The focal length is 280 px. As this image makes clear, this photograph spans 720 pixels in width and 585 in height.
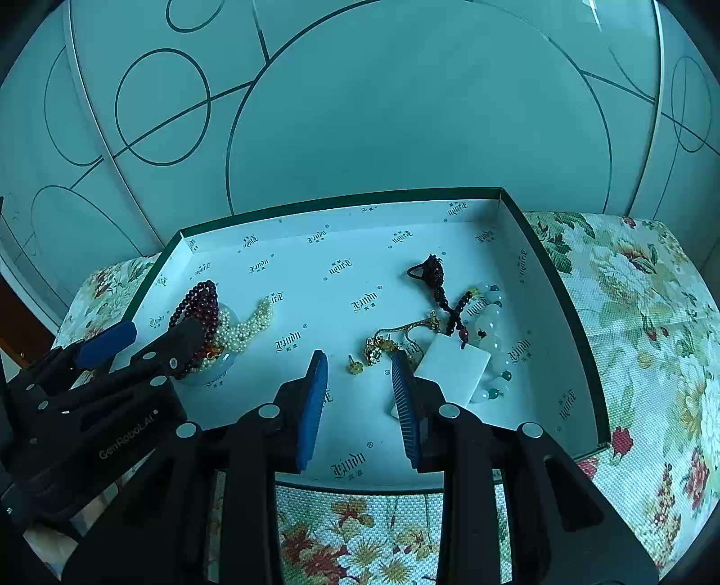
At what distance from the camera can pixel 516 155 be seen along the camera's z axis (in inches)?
9.25

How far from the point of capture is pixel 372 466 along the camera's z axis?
0.401 ft

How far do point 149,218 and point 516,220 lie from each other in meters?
0.451

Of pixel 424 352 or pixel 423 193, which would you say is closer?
pixel 424 352

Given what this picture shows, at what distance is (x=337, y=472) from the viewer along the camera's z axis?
0.123m

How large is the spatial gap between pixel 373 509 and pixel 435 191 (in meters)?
0.231

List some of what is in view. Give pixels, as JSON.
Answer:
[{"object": "gold chain", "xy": [382, 344]}]

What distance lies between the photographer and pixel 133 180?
0.261m

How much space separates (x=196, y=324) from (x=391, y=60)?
25.5 cm

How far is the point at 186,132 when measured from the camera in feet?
0.741

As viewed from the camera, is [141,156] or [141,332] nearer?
[141,332]

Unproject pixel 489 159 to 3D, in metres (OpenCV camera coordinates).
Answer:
(0.134, -0.137, 0.243)

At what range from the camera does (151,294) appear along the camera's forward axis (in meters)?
0.213

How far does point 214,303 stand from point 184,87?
233 mm

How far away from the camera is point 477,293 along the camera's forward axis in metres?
0.178

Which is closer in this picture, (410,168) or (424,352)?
(424,352)

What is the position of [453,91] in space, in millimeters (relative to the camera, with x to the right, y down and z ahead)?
(85, -183, 197)

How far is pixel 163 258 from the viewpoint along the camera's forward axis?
9.10 inches
